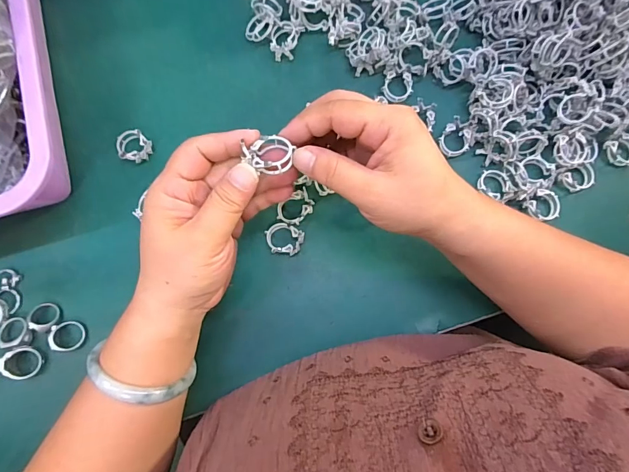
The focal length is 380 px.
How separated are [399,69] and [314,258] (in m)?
0.186

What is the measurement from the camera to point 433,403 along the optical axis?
0.200 meters

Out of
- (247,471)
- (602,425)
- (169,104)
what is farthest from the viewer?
(169,104)

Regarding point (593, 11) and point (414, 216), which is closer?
point (414, 216)

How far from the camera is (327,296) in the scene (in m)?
0.319

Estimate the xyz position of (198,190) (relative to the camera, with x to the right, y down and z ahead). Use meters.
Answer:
(-0.072, -0.028, 0.236)

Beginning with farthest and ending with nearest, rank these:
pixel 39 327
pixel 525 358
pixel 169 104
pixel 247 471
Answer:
pixel 169 104
pixel 39 327
pixel 525 358
pixel 247 471

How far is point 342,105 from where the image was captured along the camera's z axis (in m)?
0.218

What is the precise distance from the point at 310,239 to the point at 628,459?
0.233m

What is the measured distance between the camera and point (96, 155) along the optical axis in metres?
0.336

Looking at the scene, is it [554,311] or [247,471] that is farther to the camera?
[554,311]

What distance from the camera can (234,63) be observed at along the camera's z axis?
0.360 m

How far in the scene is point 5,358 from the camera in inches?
11.50

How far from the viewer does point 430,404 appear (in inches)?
7.88

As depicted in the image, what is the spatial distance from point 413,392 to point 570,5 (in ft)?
1.083

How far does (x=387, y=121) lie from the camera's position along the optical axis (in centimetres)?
21.3

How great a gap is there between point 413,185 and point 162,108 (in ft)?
0.834

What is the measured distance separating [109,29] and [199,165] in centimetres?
23.8

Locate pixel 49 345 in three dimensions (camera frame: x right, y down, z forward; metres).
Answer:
(-0.211, 0.087, 0.303)

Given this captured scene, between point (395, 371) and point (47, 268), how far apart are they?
11.67 inches

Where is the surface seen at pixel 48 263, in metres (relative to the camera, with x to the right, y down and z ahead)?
(-0.228, 0.023, 0.326)

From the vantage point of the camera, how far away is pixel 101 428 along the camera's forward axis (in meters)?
0.234

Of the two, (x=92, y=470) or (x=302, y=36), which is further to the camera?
(x=302, y=36)
